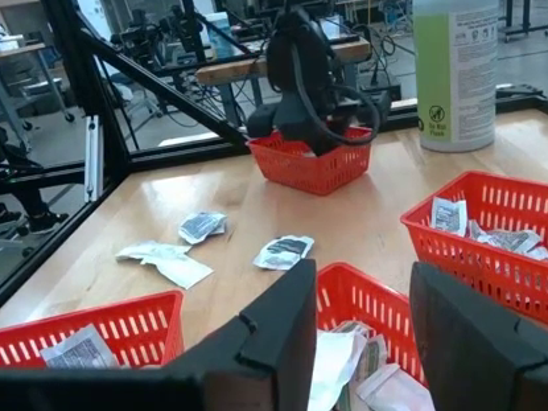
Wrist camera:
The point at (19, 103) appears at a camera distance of 394.2 centimetres.
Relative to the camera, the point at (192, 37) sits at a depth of 198.6 centimetres.
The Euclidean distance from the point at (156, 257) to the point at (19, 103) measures 411.6 centimetres.
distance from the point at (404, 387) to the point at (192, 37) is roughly 198.2 centimetres
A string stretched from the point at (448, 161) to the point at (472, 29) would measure 16.5 centimetres.
